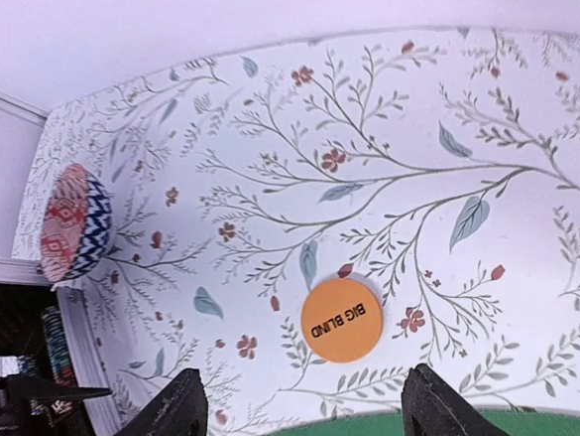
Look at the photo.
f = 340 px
Next, the distance between the orange disc at pixel column 343, row 321 and the point at column 428, row 363. (in centimeters)
5.3 centimeters
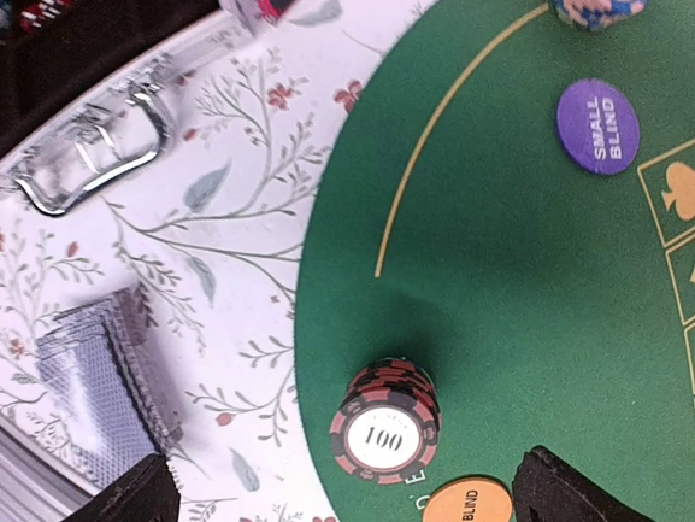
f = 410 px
Next, the distance between the point at column 84, row 44 and the purple disc at pixel column 598, row 124. (in centimeters)
27.9 centimeters
